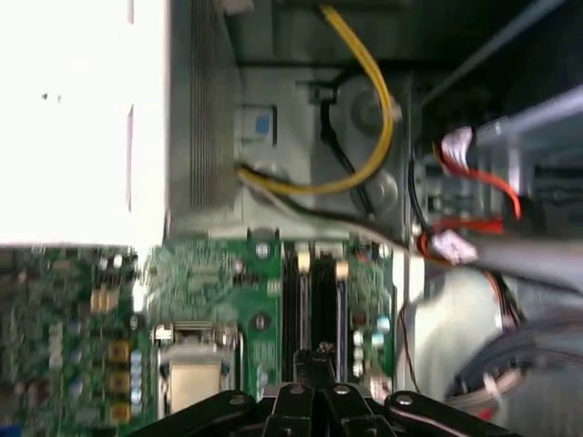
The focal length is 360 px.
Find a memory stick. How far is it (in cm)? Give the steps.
Position in the image: (321, 290)
Opposite edges: (323, 253), (323, 341)
Span in the image = 341 - 253 = 88 px
Physical span: about 5.4 cm
Distance from the camera = focal length * physical span / span in the image = 360 * 5.4 / 88 = 22.1 cm
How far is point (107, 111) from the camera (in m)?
0.073
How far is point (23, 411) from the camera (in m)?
0.212
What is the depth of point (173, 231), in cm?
7.8
